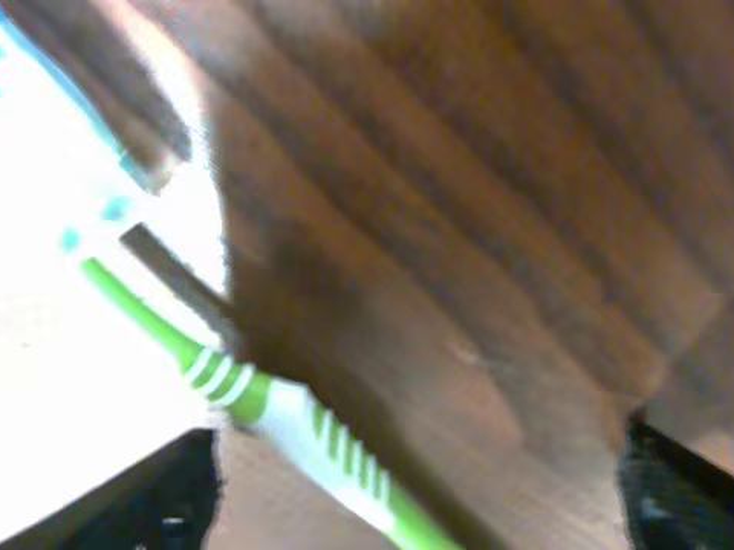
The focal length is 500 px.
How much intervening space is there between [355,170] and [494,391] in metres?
0.05

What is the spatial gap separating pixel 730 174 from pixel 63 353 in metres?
0.12

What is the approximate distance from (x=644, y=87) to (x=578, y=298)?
3.4 cm

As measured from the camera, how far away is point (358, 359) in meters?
0.09

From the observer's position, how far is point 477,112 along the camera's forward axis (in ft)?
0.22

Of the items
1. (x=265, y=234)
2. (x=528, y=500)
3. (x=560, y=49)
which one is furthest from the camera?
(x=528, y=500)

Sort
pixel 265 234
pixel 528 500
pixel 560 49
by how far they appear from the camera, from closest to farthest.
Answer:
pixel 560 49, pixel 265 234, pixel 528 500

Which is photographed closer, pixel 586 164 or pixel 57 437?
pixel 586 164

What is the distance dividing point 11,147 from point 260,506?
0.305 feet

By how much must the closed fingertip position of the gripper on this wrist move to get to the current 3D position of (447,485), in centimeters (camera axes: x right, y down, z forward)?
(1.1, 1.4, 1.6)

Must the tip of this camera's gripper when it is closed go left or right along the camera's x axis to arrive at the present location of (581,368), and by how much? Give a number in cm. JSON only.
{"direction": "right", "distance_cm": 3.2}

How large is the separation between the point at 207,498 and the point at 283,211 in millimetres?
59

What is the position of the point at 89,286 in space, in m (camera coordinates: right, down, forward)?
(-0.050, 0.002, 0.094)

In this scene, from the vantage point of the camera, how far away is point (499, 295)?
82mm

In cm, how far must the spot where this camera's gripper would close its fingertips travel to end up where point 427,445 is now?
1.1

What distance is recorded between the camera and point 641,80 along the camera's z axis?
0.06m

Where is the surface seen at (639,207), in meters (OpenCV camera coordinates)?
(0.040, -0.010, 0.070)

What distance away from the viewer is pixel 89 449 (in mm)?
122

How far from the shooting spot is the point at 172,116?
7.5cm

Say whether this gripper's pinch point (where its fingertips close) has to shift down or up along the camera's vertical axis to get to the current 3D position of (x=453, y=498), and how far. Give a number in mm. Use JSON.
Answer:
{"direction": "down", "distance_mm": 18}

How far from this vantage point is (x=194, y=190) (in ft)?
0.26

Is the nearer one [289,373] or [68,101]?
[68,101]

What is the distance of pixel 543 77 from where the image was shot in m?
0.06

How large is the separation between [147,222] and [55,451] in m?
0.07

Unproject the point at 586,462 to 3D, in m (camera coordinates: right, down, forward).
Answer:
(0.046, 0.039, 0.100)

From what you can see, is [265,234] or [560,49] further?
[265,234]

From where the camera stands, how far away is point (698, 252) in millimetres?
73
